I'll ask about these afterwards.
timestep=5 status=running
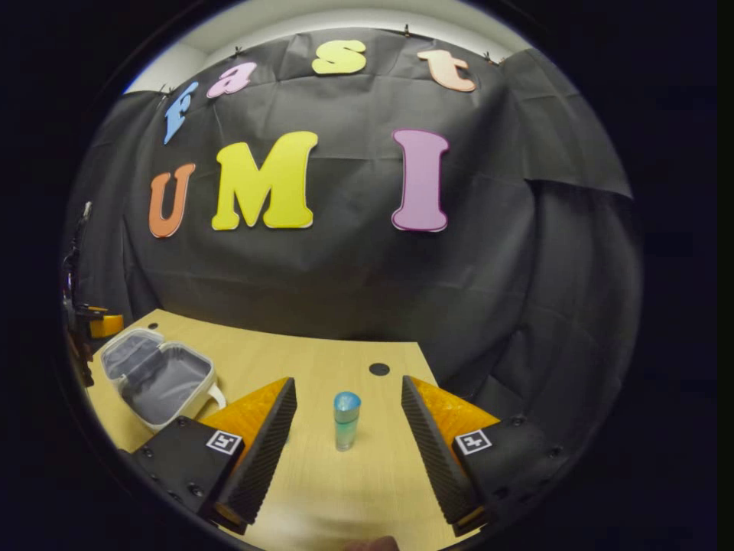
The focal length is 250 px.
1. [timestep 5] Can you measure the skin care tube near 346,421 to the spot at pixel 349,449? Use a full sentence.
The distance separating the skin care tube near 346,421 and the spot at pixel 349,449 is roughly 13.6cm.
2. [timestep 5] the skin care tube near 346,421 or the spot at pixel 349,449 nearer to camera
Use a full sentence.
The nearer to the camera, of the skin care tube near 346,421 and the spot at pixel 349,449, is the skin care tube near 346,421.
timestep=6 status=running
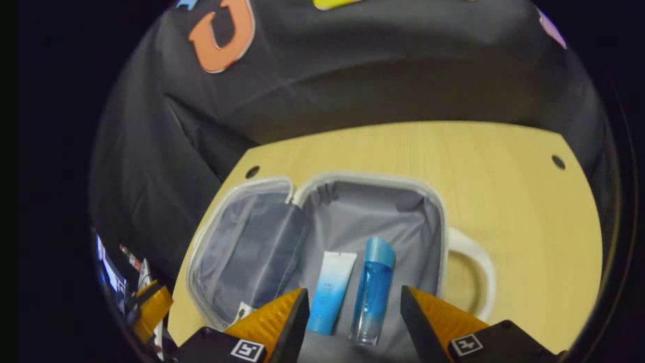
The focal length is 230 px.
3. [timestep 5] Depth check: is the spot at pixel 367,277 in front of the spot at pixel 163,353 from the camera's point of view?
No
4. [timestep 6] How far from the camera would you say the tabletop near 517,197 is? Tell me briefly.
The tabletop near 517,197 is at a depth of 29.1cm.
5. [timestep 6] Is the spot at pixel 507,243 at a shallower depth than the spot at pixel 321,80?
Yes
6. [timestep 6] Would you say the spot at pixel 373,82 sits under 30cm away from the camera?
No
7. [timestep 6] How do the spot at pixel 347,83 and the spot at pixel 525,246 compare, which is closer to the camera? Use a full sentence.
For the spot at pixel 347,83 versus the spot at pixel 525,246, closer to the camera is the spot at pixel 525,246.
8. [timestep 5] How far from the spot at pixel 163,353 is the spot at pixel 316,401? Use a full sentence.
The Euclidean distance from the spot at pixel 316,401 to the spot at pixel 163,353 measures 42.6cm.
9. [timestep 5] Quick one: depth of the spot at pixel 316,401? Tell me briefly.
The spot at pixel 316,401 is at a depth of 49.4cm.
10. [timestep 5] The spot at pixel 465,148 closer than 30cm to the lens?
No
